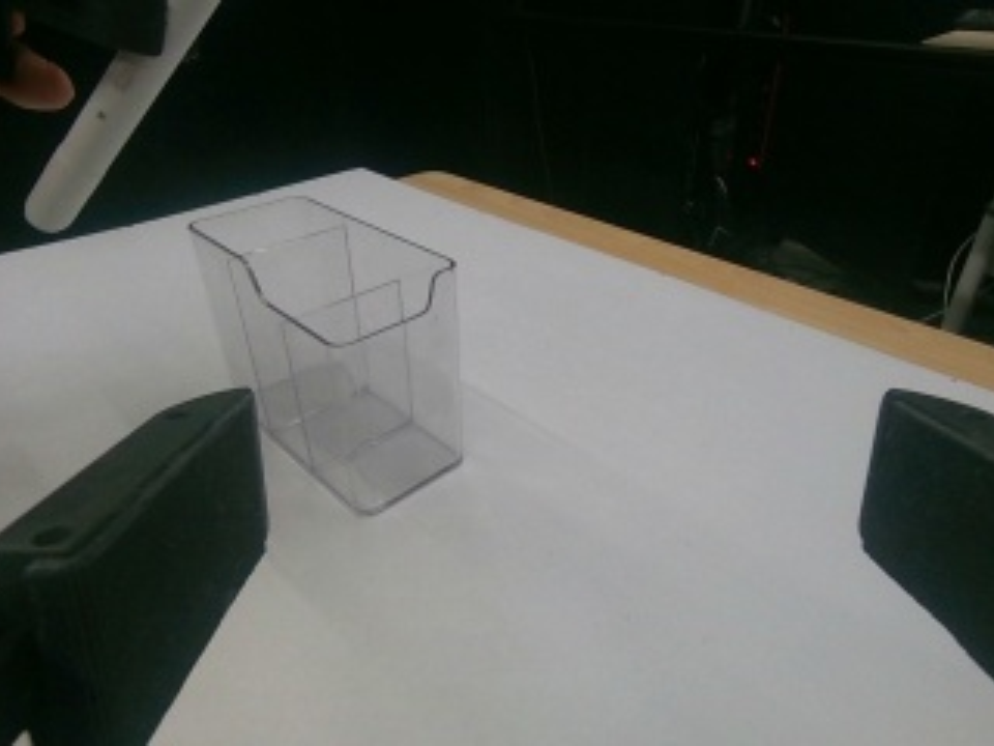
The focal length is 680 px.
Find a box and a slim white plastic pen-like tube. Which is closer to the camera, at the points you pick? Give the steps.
Box: at (296, 290), depth: about 32.1 cm
Slim white plastic pen-like tube: at (135, 76), depth: about 17.4 cm
Compare the depths: 17.4 < 32.1
Answer: slim white plastic pen-like tube
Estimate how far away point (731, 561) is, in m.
0.27
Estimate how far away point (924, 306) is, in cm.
185.2
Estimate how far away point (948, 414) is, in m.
0.08
